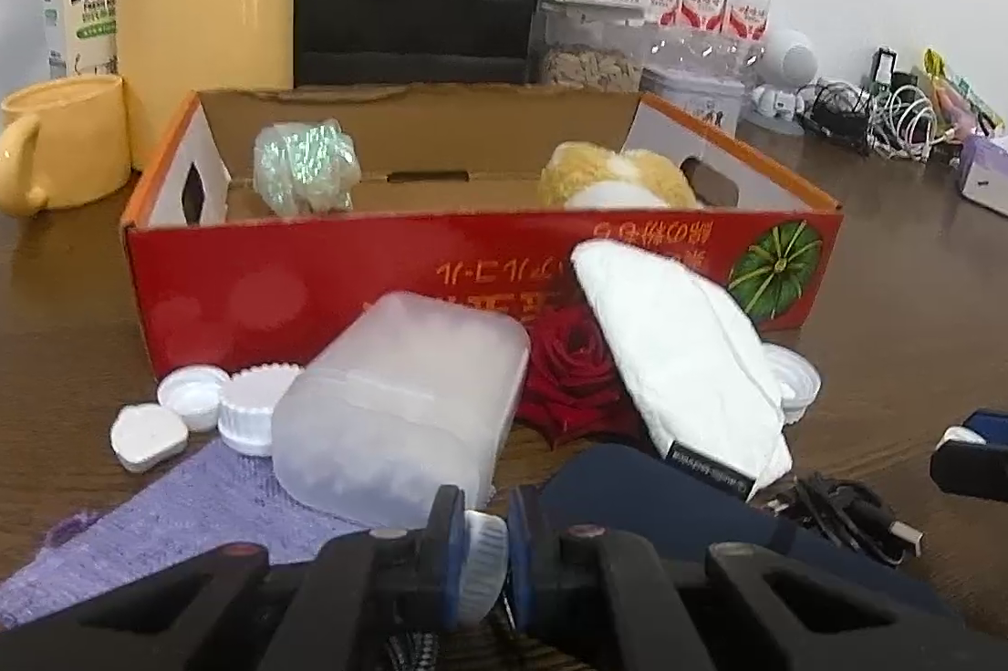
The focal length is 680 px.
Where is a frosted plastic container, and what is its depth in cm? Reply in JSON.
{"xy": [402, 410], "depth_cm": 19.3}
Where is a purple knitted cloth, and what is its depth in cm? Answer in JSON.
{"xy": [165, 533], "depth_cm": 17.3}
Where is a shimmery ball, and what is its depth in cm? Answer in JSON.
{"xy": [306, 169], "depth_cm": 36.7}
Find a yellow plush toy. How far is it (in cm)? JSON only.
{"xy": [621, 178], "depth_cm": 36.0}
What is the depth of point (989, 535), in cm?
21.9
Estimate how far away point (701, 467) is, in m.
0.207
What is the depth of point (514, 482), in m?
0.236
